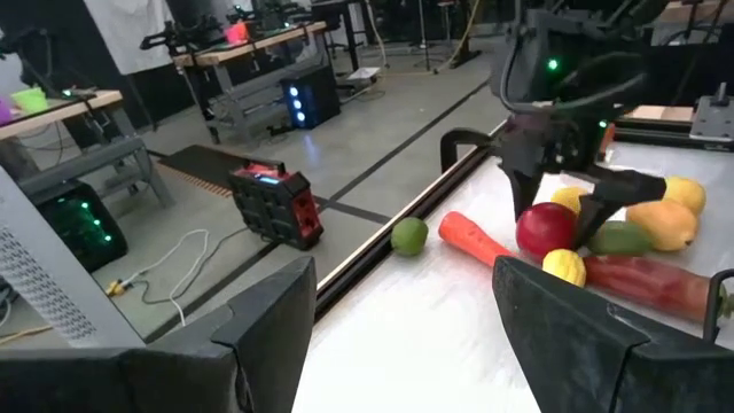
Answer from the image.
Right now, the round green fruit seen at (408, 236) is 369 mm from the gripper tips.
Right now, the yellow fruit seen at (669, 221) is 423 mm from the gripper tips.
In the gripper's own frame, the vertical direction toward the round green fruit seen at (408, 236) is down.
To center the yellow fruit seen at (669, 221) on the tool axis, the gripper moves 310 mm right and 92 mm down.
